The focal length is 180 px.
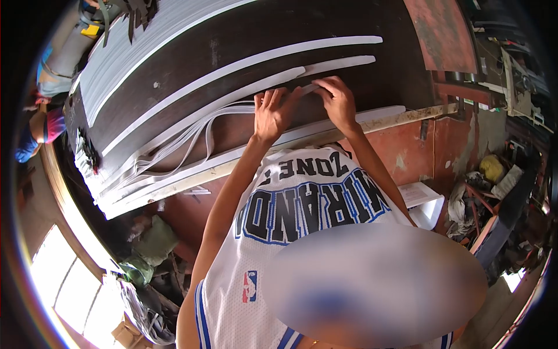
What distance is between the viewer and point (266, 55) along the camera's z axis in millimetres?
362

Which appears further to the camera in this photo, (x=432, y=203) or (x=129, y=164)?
(x=432, y=203)

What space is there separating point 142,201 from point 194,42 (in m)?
0.64

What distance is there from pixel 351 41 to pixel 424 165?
164.4 centimetres

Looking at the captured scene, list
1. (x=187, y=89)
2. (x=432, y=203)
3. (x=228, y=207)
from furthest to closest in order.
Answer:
(x=432, y=203), (x=187, y=89), (x=228, y=207)

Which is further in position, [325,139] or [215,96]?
[325,139]

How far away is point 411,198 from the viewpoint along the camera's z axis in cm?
124.9

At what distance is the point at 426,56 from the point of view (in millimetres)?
327

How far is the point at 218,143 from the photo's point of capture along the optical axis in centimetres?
46.5

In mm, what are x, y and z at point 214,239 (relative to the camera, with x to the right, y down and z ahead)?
(-147, 127, 314)

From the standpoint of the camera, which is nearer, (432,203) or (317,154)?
(317,154)

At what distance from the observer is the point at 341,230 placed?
0.22 m

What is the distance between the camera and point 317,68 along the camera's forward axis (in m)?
0.38

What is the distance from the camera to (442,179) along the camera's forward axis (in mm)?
1538

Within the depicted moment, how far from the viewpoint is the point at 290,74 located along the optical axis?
14.99 inches

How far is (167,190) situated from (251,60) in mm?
508

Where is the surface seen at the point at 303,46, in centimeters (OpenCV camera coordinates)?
(3.6, -31.3, 35.3)

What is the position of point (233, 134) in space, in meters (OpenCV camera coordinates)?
(-0.148, -0.108, 0.453)

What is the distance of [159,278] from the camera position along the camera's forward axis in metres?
1.59

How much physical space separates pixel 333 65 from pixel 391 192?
335 millimetres

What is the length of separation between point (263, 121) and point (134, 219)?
2.04m

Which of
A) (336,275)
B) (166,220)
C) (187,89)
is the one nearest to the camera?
(336,275)

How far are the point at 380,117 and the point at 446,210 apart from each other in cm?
240.7
